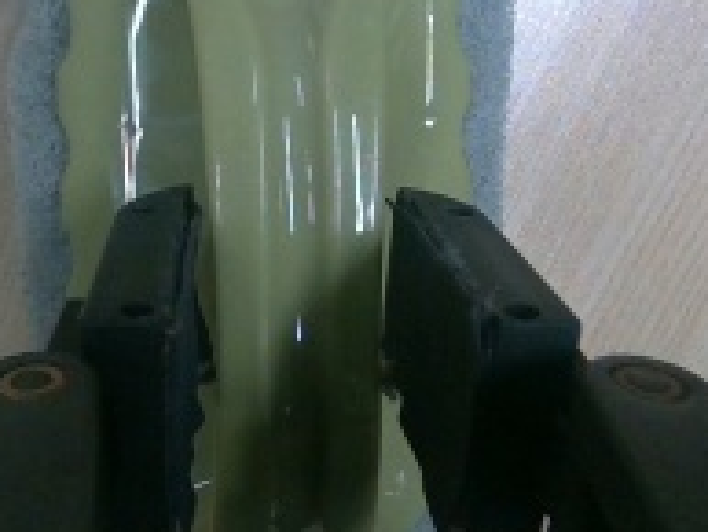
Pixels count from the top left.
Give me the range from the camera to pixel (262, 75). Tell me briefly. From the viewpoint of this photo, pixel (262, 75) is 3.5 inches away.
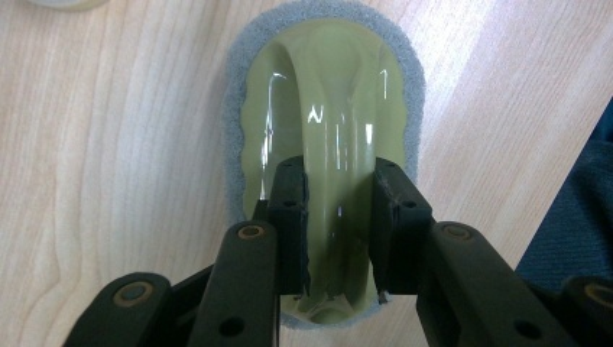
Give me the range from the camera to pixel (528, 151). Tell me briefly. From the viewpoint of this photo, pixel (528, 151) is 6.6 inches away.
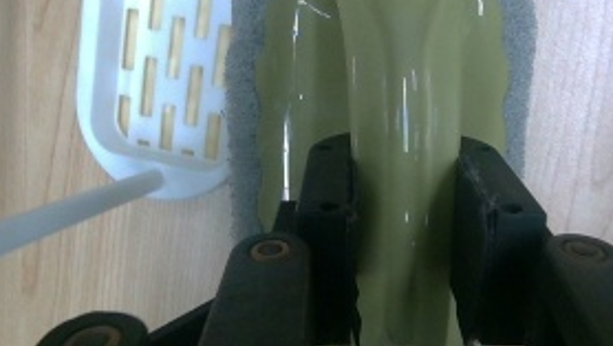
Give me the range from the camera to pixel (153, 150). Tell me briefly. From the viewpoint of this photo, pixel (153, 150) is 7.3 inches away.
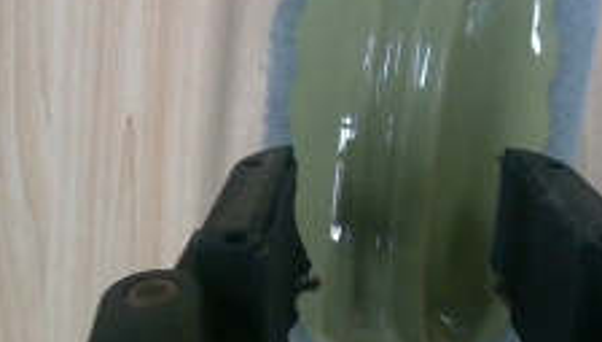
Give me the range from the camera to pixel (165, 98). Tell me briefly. From the viewpoint of this photo, pixel (165, 98) is 9.1 inches away.
